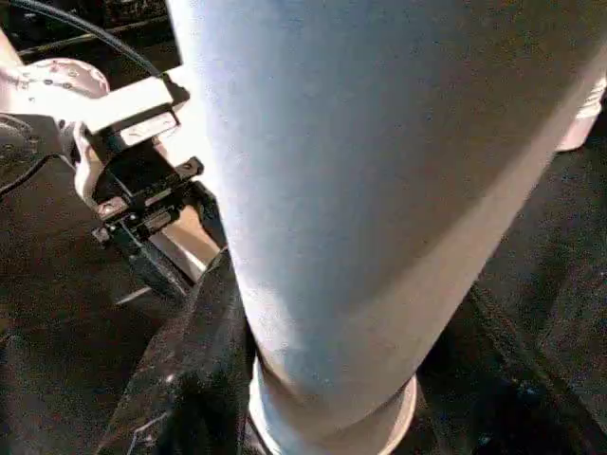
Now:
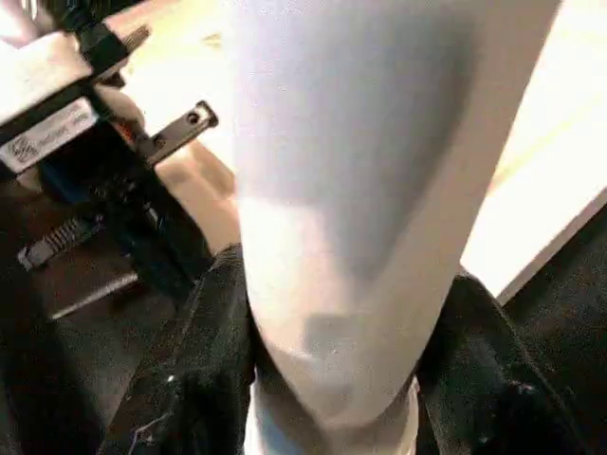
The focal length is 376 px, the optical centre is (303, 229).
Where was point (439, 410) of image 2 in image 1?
on the gripper
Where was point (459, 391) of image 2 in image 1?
on the gripper
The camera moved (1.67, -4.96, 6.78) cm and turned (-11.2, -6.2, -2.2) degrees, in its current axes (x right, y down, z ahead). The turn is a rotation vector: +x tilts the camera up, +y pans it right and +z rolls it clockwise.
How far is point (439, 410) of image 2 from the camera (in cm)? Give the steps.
In image 1: it moves with the camera, so can't triangulate
Depth ≈ 7.8 cm
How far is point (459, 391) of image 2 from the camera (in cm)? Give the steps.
In image 1: it moves with the camera, so can't triangulate
Depth ≈ 7.2 cm
